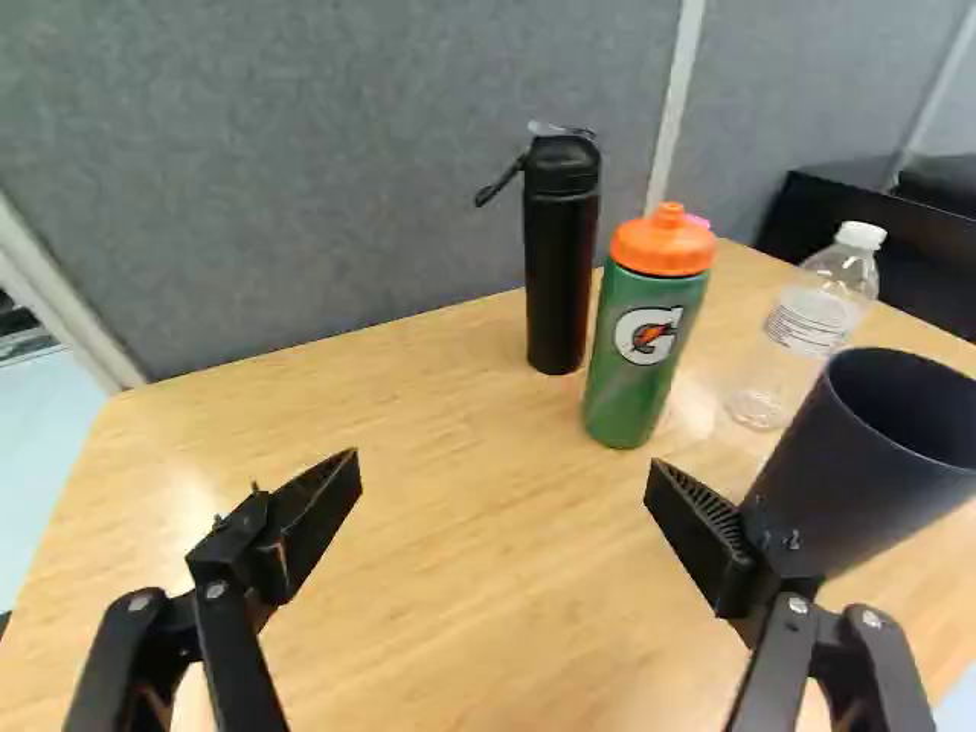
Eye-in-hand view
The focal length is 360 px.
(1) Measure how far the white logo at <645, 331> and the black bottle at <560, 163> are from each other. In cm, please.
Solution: Around 16.2 cm.
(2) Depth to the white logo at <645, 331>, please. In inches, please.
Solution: Around 10.8 in.
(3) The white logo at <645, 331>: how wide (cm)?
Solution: Around 4.5 cm.
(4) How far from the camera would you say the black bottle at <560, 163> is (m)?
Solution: Around 0.307 m.
